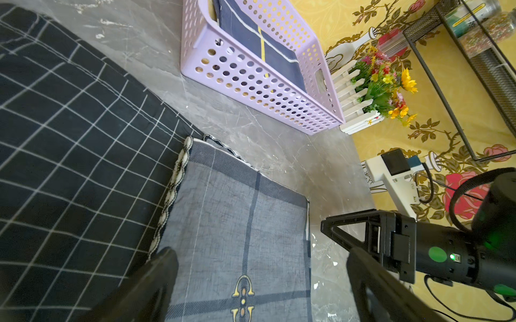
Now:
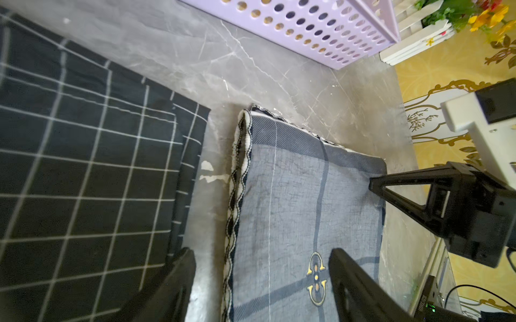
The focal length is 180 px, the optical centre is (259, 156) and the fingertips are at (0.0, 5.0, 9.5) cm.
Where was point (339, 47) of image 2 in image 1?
[310, 123]
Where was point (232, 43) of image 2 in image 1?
[251, 117]
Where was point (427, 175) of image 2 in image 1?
[364, 214]
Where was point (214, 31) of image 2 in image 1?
[243, 111]
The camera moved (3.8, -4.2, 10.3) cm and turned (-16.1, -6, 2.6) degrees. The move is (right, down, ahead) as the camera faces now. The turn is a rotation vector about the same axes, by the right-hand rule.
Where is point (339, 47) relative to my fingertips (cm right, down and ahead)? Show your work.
In image 1: (310, 123)
Lens distortion: small, but non-square pixels can throw off triangulation
Estimated depth ≈ 22.6 cm
Right of the camera ≈ 10.0 cm
Down from the camera ≈ -12.7 cm
From the fingertips = (right, down, depth) - fingertips = (10.0, -12.7, 22.6) - (0.0, 5.0, 9.5) = (10.0, -17.7, 13.1) cm
Would the fingertips close on that exact spot? no
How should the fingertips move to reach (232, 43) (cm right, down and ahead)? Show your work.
In image 1: (251, 117)
Lens distortion: small
With the camera's turn undone = (251, 117) rotated by (16.1, 6, -2.6) degrees = (267, 59)
Disparity in x = 267 - 232 = 35 px
Pixels from centre = 267 - 259 = 8 px
Depth = (focal length × move right - pixels from centre × move ahead) / disparity = (180 × 3.8 - 8 × 10.3) / 35 = (684 - 82.4) / 35 = 601.6 / 35 = 17.2 cm
Right of the camera ≈ -2.6 cm
Down from the camera ≈ -10.1 cm
From the fingertips = (right, down, depth) - fingertips = (-2.6, -10.1, 17.2) - (0.0, 5.0, 9.5) = (-2.6, -15.1, 7.7) cm
Would the fingertips close on that exact spot? no
